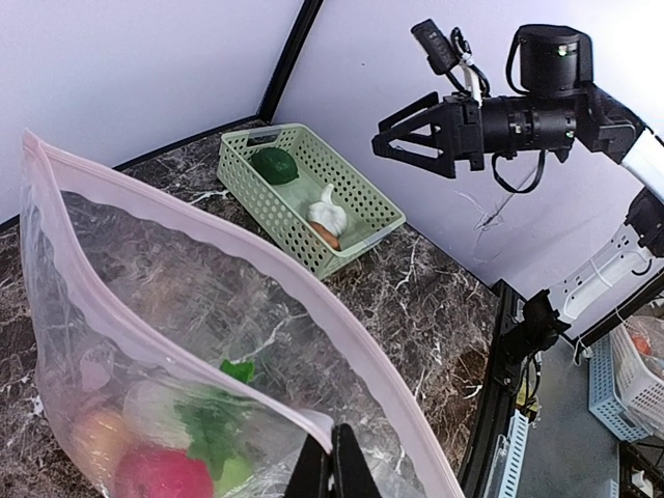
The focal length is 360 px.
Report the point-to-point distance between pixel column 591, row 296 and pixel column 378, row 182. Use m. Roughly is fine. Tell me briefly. The distance of pixel column 591, row 296 from pixel column 378, row 182 is about 0.54 metres.
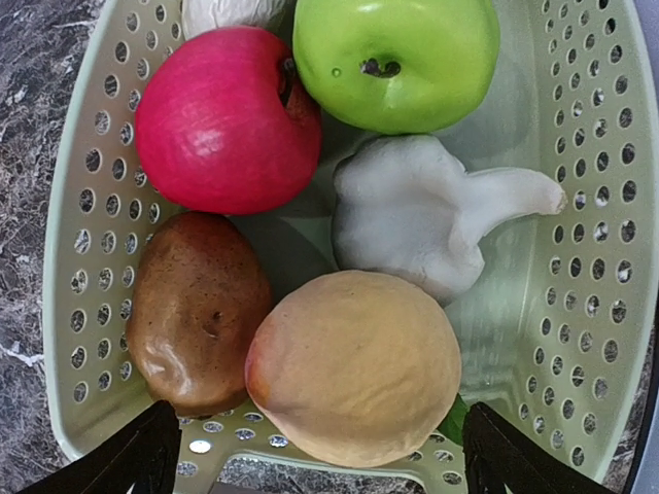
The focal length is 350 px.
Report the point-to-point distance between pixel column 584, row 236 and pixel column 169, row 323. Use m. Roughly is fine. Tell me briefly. The distance of pixel column 584, row 236 from pixel column 169, row 323 is about 0.17 metres.
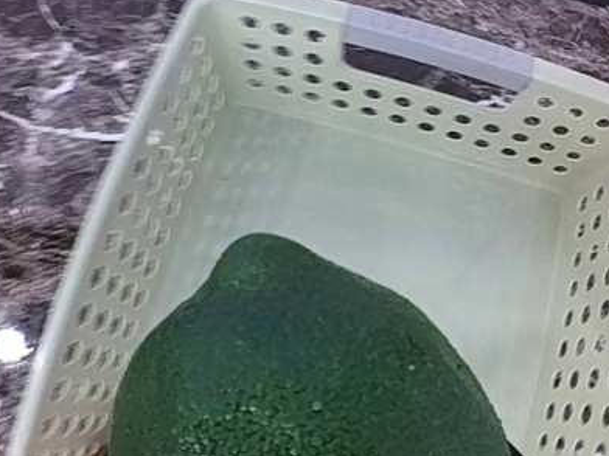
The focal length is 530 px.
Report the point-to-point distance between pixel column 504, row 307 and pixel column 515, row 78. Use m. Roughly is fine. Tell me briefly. The distance of pixel column 504, row 307 from pixel column 515, row 78 is about 0.11 metres.
